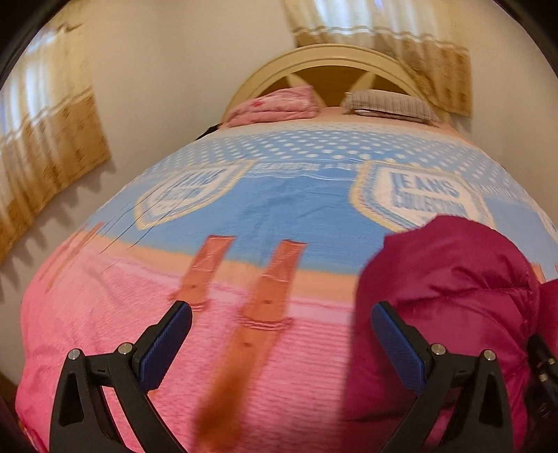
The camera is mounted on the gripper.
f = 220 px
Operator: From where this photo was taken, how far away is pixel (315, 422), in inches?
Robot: Roughly 5.0 inches.
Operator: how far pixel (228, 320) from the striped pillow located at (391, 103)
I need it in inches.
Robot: About 55.0 inches.
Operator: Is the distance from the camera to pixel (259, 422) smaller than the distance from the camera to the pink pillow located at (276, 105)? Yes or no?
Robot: Yes
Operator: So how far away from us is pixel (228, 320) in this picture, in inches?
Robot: It's roughly 8.6 inches from the lens.
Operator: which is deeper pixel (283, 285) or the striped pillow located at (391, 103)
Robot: The striped pillow located at (391, 103), by depth.
